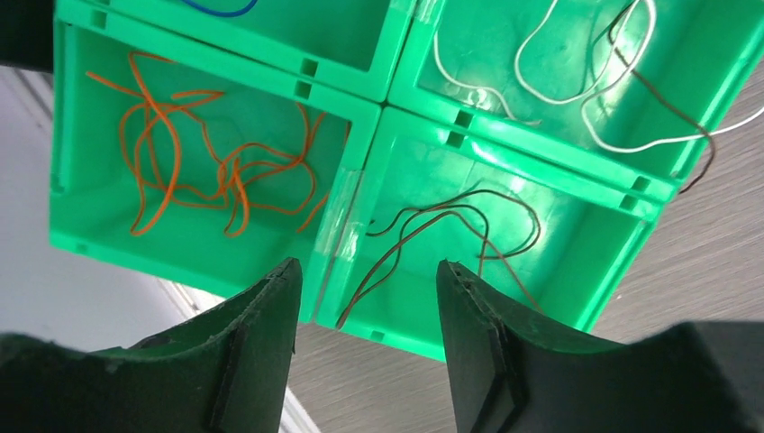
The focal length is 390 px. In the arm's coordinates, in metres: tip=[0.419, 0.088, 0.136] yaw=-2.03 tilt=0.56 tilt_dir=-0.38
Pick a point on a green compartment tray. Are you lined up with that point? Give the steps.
Green compartment tray: at (428, 162)
Where the gripper would land: (385, 190)
Gap right in the image ≈ 0.027 m
Gap up in the image ≈ 0.019 m
Image right, in the arm's axes = (cos(yaw), sin(yaw)) = (cos(-2.03), sin(-2.03)) = (-0.443, -0.896)
Image up, in the arm's axes = (-sin(yaw), cos(yaw)) = (0.896, -0.443)
Move = gap right * image right + gap up * image up = 0.027 * (-0.443, -0.896) + 0.019 * (0.896, -0.443) = (0.005, -0.033) m
New position = tip + move = (0.419, 0.088) + (0.005, -0.033) = (0.424, 0.055) m
Distance to move = sqrt(0.005^2 + (-0.033)^2) = 0.033 m
Lined up (within 0.02 m)? 0.033 >= 0.02, so no
